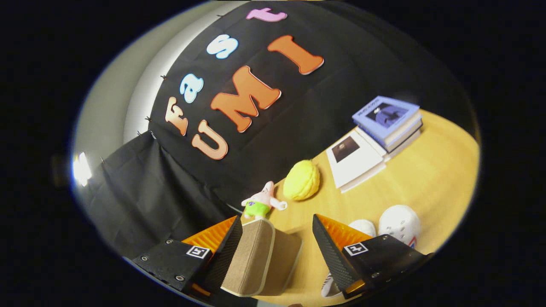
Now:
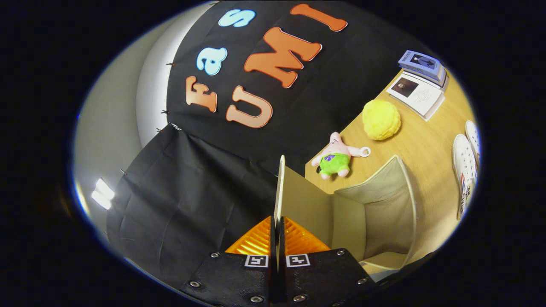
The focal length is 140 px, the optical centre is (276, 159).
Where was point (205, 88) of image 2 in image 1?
[181, 113]
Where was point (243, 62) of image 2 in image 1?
[211, 99]
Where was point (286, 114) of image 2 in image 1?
[239, 154]
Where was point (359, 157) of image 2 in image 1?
[277, 209]
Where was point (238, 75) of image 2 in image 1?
[206, 109]
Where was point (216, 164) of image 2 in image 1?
[175, 180]
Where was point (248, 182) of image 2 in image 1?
[196, 202]
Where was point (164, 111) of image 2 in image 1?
[148, 118]
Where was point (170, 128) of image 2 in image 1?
[148, 135]
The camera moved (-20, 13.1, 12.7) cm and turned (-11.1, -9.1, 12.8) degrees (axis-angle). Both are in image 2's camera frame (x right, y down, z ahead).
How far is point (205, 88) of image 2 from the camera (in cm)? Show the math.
Match in image 1: (181, 113)
Lens distortion: too large to triangulate
Estimated depth ≈ 74.2 cm
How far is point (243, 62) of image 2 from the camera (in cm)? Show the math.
Match in image 1: (211, 99)
Lens distortion: too large to triangulate
Estimated depth ≈ 57.9 cm
